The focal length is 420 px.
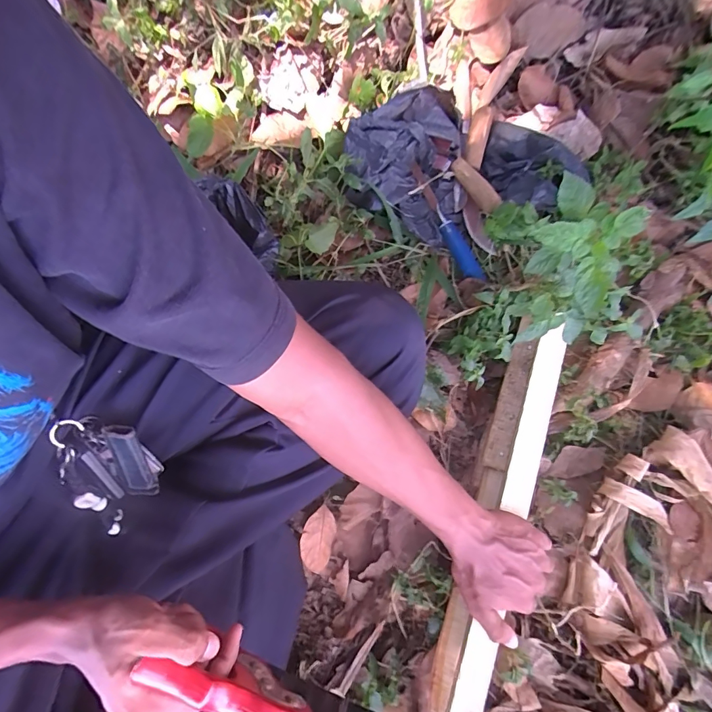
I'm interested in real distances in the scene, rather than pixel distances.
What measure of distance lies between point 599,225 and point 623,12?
0.51 metres

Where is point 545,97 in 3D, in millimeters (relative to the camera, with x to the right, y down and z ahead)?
(264, -360, 581)

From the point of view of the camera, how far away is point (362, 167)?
1.689 feet

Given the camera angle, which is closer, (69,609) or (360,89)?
(69,609)

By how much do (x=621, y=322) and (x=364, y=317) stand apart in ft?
1.02

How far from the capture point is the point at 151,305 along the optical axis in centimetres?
21.8

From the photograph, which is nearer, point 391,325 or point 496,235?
point 391,325

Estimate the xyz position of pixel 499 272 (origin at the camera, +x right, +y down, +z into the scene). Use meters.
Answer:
(0.193, -0.112, 0.560)

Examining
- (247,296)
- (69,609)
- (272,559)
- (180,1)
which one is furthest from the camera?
(180,1)

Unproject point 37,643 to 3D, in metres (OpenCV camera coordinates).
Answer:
(-0.218, 0.197, 0.286)

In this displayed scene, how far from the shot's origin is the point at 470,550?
40.9cm

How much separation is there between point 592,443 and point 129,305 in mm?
535

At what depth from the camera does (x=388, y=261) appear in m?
0.58

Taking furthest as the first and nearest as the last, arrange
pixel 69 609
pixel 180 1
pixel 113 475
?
1. pixel 180 1
2. pixel 113 475
3. pixel 69 609

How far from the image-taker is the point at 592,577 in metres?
0.47

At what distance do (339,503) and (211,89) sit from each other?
0.55 meters

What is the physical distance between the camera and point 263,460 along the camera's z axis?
1.243ft

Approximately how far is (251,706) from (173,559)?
16.4cm

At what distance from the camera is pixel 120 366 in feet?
1.24

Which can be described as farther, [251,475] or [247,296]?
[251,475]

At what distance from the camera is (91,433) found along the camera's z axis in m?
0.38

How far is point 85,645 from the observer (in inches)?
11.20

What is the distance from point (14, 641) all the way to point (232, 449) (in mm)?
188
